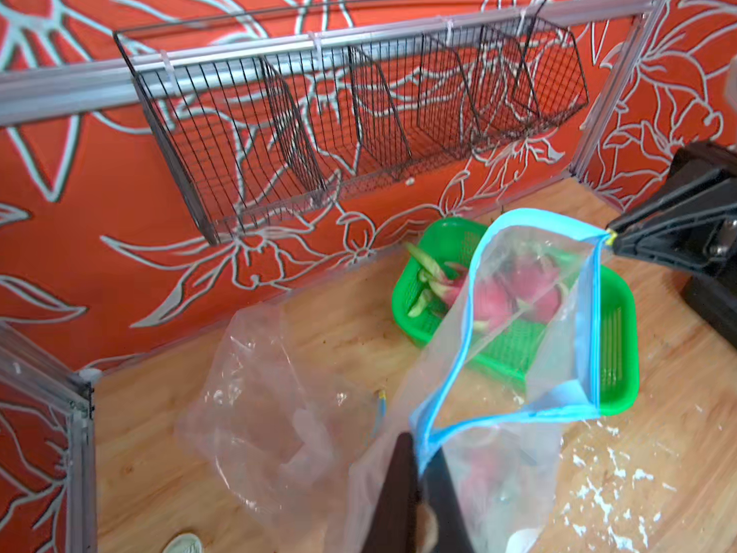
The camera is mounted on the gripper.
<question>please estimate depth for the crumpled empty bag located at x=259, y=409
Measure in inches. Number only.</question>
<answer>21.5</answer>
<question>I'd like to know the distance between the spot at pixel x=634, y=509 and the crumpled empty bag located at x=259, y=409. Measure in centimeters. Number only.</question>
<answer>54.3</answer>
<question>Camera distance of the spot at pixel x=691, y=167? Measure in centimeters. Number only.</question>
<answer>21.9</answer>
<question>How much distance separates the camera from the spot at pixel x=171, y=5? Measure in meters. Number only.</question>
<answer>0.339</answer>
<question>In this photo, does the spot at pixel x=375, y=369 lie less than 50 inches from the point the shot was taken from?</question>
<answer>yes</answer>
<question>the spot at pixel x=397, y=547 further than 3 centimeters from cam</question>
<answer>yes</answer>
